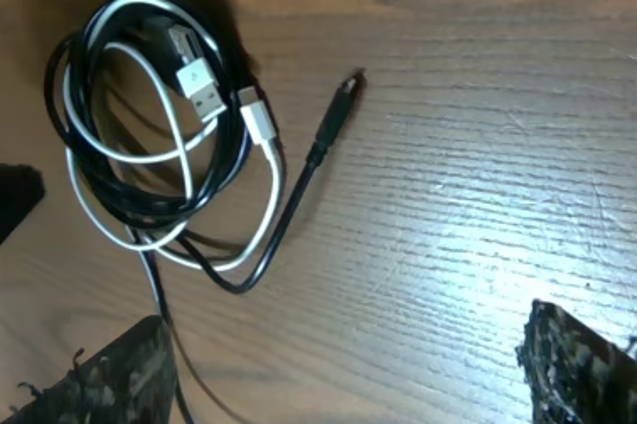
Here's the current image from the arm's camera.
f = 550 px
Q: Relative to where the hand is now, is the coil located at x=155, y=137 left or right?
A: left
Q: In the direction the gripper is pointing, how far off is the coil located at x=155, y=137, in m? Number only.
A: 0.182
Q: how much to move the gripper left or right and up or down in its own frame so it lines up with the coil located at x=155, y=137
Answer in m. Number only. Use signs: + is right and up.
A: [-0.091, -0.028]
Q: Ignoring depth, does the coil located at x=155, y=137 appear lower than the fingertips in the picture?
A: no
